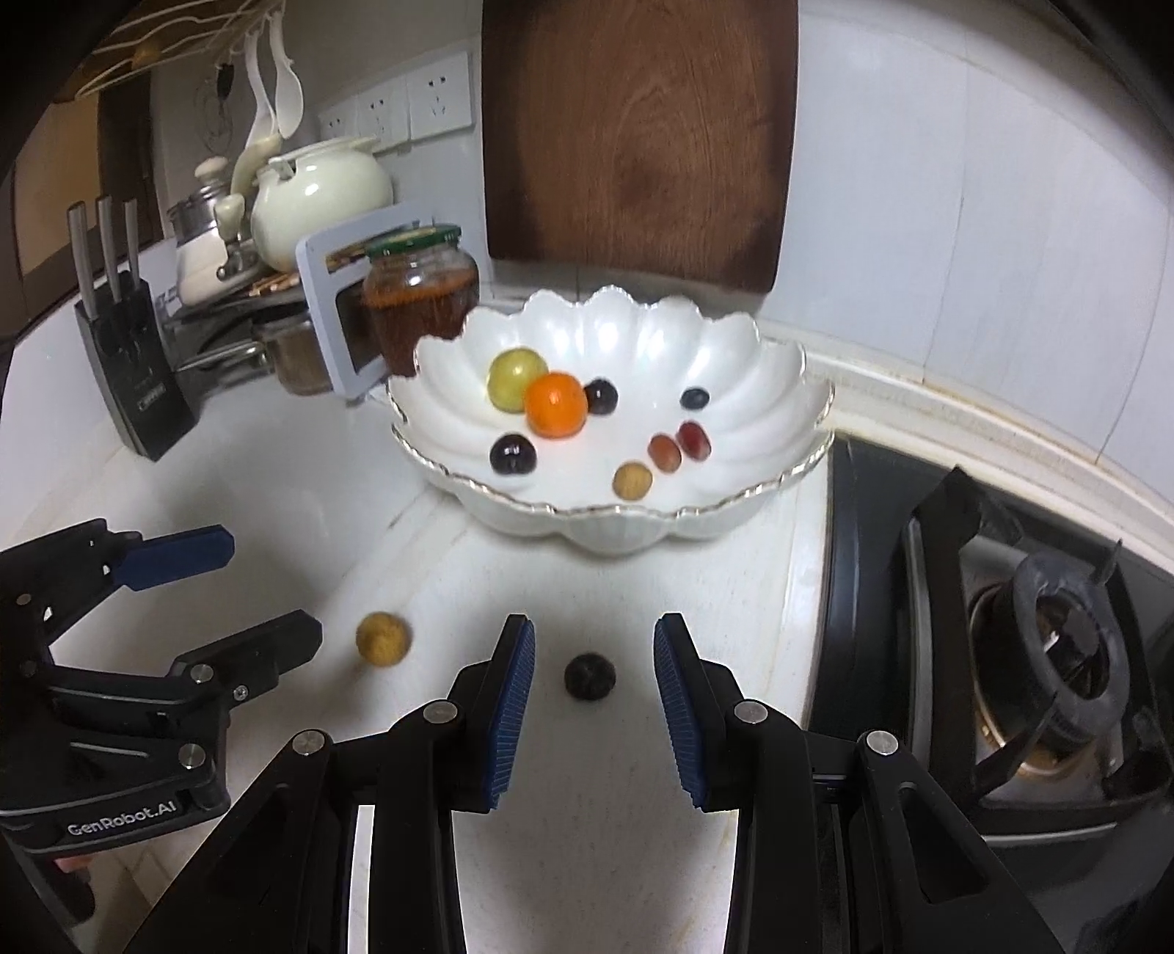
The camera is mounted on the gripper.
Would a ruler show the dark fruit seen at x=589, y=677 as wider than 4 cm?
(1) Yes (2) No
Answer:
(2)
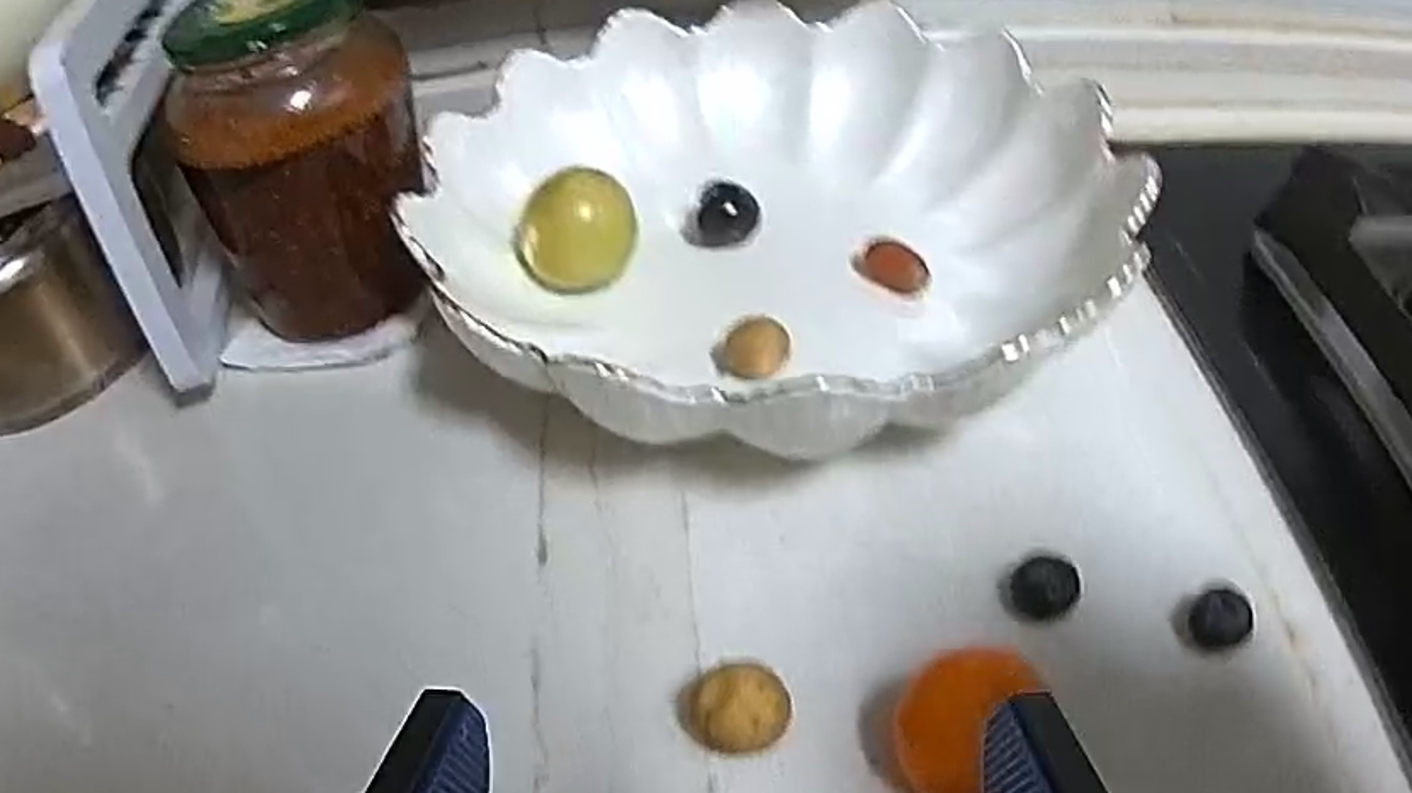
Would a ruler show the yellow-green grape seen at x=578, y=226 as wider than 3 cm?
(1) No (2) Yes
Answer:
(2)
